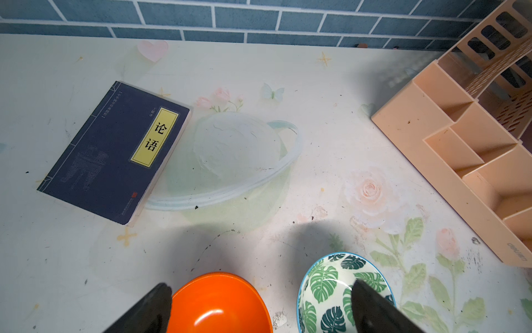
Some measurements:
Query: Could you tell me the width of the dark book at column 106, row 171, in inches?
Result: 5.2
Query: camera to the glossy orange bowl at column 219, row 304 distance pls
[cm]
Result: 22.3
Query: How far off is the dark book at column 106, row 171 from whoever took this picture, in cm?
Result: 25.8
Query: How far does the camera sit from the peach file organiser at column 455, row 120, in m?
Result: 0.263
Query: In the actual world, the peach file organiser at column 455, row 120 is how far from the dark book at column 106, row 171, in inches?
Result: 19.4
